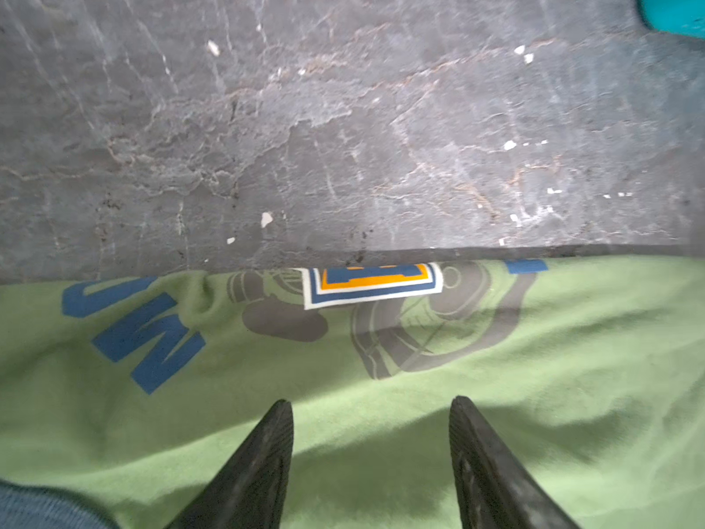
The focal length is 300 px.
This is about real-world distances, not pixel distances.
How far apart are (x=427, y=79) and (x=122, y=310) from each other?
0.565 feet

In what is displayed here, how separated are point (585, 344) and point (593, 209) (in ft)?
0.27

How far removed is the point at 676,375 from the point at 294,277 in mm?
234

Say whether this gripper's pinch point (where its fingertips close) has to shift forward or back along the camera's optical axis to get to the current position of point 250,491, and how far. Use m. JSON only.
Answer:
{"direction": "back", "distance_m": 0.027}

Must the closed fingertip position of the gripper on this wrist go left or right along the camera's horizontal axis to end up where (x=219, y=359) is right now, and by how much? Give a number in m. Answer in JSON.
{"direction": "left", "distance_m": 0.059}

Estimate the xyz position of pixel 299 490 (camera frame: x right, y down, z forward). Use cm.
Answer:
(-2.1, 8.5, 12.3)

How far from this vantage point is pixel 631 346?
16.6 centimetres

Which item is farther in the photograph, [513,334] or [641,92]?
[641,92]

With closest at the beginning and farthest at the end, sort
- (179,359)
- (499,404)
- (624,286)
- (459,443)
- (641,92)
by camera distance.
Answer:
(459,443), (179,359), (499,404), (624,286), (641,92)

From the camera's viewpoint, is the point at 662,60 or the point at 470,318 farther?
the point at 662,60

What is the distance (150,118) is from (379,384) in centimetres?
14.2

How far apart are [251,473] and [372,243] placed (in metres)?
0.10

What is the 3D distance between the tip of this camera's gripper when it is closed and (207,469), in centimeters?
6.8

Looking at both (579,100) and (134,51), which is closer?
(134,51)

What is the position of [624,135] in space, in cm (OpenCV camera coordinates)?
(18.9, -8.4, 19.0)

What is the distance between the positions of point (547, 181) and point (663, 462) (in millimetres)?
162

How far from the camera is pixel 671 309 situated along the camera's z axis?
0.582 feet

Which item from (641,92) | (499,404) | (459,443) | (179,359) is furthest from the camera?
(641,92)

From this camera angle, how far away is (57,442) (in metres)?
0.11

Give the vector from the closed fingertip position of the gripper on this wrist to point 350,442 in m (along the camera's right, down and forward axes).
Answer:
(-0.006, 0.024, 0.036)

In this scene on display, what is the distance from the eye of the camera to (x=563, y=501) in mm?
143

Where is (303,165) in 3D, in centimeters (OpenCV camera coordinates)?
(-2.2, -4.3, 13.8)

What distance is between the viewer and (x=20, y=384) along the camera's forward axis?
0.359ft

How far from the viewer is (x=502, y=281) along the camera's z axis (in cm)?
15.3

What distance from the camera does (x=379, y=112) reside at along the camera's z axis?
5.81 inches

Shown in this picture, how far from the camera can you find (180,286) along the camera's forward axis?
124 millimetres

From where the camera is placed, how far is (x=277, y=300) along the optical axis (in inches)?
5.20
